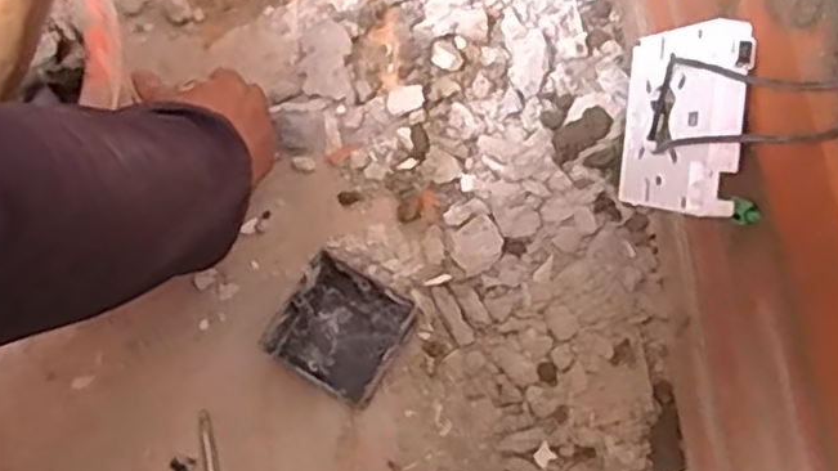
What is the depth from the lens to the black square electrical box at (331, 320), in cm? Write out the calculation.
Edge pixels: (370, 276), (306, 381)
Real size across the view: about 8.0 cm
Size in pixels = sqrt((370 - 306)^2 + (381 - 276)^2) = 123 px
Focal length: about 820 px
Depth = focal length * real size / size in pixels = 820 * 8.0 / 123 = 53.3 cm
